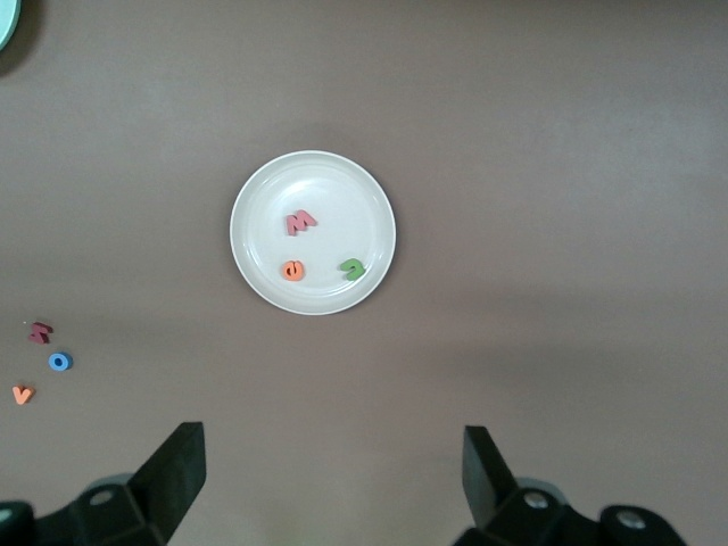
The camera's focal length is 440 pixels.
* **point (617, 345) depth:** 0.586 meters
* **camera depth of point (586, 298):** 0.574 meters
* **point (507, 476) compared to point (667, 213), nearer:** Point (507, 476)
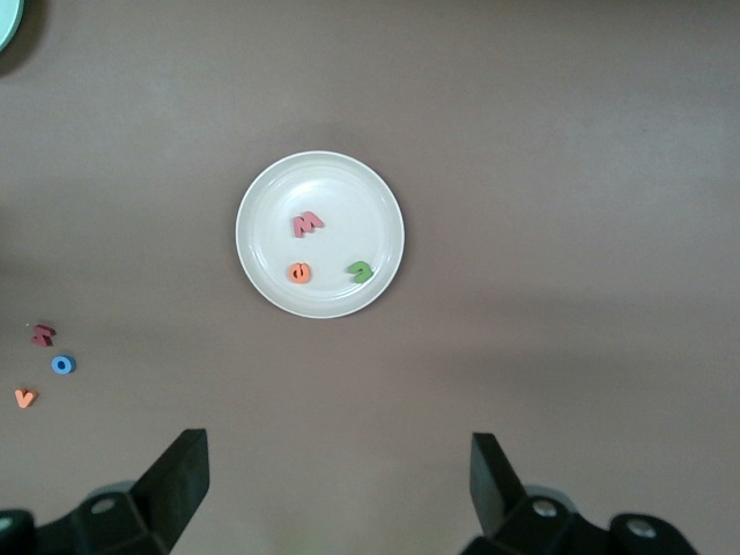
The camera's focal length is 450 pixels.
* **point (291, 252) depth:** 0.551 meters
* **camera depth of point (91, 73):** 0.516 meters
